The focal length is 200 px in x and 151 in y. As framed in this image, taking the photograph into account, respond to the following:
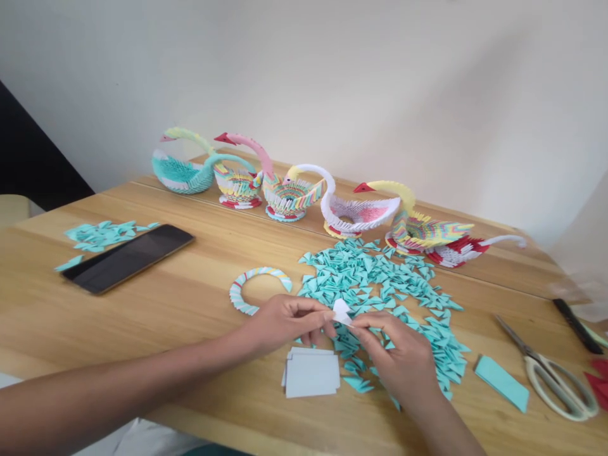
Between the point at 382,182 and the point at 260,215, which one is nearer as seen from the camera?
the point at 382,182

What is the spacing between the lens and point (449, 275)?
1.446 ft

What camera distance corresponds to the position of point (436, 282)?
0.416 meters

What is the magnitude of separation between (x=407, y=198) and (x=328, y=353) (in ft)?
1.194

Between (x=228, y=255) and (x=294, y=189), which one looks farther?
(x=294, y=189)

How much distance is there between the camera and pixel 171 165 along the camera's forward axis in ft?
1.590

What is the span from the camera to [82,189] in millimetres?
921

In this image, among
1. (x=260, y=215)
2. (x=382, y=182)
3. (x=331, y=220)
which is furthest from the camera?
(x=260, y=215)

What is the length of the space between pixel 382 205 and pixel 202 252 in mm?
387

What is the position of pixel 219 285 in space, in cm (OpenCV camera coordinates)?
(-13.5, 12.3, 32.8)

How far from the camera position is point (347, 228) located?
42.6 centimetres

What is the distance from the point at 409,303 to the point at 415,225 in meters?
0.239

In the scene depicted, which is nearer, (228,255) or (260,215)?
(228,255)

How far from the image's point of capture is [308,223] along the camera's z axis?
496mm

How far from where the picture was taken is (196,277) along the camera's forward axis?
0.334 meters

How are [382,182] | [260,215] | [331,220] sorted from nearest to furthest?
[382,182], [331,220], [260,215]

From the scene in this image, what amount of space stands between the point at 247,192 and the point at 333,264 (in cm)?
28.2

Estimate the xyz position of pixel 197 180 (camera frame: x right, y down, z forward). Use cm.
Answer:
(-23.2, -13.9, 44.8)

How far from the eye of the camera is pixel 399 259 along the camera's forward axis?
1.490 ft

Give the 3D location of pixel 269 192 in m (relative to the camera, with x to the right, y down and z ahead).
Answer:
(-0.073, -0.102, 0.427)

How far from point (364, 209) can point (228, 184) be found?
31.9 centimetres

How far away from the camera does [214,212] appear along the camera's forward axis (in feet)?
1.545

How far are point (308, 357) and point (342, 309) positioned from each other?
0.359ft
